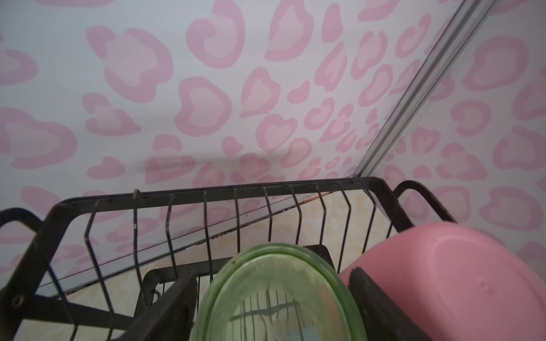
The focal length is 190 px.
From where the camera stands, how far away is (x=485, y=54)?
0.30 m

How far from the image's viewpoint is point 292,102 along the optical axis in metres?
0.29

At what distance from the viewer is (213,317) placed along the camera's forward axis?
0.250 feet

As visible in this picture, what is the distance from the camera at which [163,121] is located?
0.735 ft

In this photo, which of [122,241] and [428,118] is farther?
[428,118]

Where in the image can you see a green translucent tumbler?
(280, 301)

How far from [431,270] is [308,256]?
5.1cm

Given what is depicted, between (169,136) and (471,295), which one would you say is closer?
(471,295)

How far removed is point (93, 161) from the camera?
0.22 meters

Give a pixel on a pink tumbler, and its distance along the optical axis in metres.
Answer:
(443, 275), 0.079 metres

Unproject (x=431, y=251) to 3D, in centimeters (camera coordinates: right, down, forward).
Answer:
(7.2, 3.3, 8.5)

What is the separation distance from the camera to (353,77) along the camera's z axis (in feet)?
0.99

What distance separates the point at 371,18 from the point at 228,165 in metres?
0.28

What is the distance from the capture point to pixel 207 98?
0.23 meters

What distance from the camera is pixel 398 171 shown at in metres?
0.47

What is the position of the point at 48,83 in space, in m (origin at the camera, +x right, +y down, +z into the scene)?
(-0.190, -0.070, 0.162)

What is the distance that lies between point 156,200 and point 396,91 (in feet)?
1.45

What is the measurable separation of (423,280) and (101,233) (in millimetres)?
395

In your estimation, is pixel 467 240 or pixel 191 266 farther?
pixel 191 266
